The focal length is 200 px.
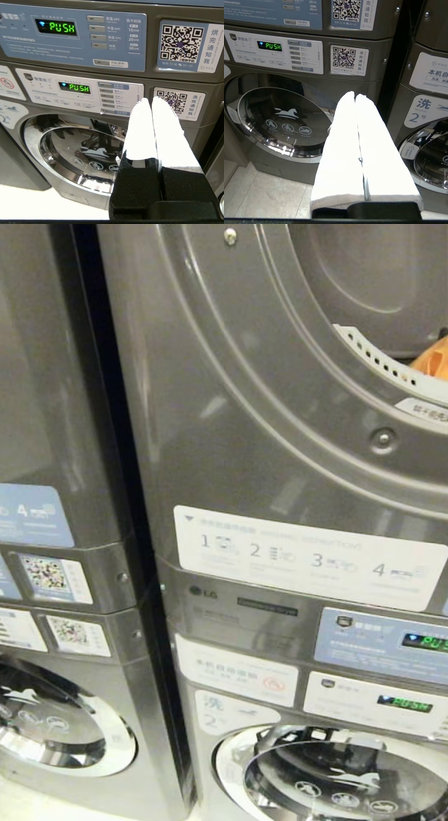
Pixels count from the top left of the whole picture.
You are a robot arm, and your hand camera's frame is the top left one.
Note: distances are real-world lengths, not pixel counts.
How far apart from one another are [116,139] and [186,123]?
0.218 m

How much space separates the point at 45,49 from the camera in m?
0.382

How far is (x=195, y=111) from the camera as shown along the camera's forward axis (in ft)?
1.347

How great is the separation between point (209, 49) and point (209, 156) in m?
0.386

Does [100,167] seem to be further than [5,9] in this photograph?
Yes

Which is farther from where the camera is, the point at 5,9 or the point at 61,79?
the point at 61,79

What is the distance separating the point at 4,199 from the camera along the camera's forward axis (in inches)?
49.65

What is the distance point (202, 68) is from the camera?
0.330 meters

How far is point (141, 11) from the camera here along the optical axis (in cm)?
28.5

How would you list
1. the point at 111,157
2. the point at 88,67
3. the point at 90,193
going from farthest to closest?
the point at 90,193 > the point at 111,157 > the point at 88,67

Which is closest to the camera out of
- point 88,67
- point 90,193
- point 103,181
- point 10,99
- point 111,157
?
point 88,67

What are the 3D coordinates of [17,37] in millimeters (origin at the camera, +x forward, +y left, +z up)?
(381, 168, 134)

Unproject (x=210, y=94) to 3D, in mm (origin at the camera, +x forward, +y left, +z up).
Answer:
(369, -189, 35)

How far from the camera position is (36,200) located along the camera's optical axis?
4.053 feet

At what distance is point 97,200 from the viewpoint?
1.030 m

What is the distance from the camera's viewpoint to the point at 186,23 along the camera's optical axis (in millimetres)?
283

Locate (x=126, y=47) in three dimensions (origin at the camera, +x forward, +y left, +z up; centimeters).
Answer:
(33.3, -2.4, 10.7)

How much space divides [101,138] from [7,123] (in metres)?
0.309

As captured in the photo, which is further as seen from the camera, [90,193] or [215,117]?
[90,193]

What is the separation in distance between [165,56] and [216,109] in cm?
17.9

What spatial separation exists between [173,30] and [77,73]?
20.2cm

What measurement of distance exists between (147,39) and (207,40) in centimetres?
9.1

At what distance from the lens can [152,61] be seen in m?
0.344
